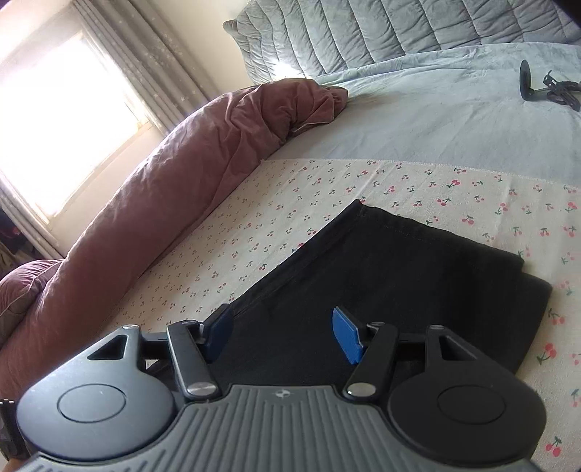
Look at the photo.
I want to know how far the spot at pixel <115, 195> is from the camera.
60.8 cm
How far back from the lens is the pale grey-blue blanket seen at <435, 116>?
39.7 cm
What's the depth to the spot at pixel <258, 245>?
40.7 cm
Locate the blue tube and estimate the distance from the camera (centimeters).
No blue tube visible
